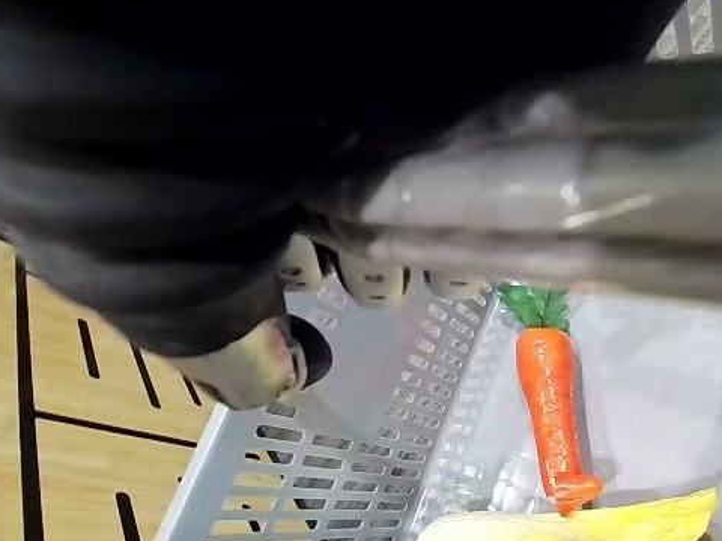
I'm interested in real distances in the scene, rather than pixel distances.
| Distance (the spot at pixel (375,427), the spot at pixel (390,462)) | 36 millimeters |
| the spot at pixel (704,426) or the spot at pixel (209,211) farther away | the spot at pixel (704,426) |
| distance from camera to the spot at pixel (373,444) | 312 millimeters |
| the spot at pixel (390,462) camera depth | 325 millimeters |
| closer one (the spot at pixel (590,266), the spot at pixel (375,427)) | the spot at pixel (590,266) |
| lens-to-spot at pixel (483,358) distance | 367 millimeters |
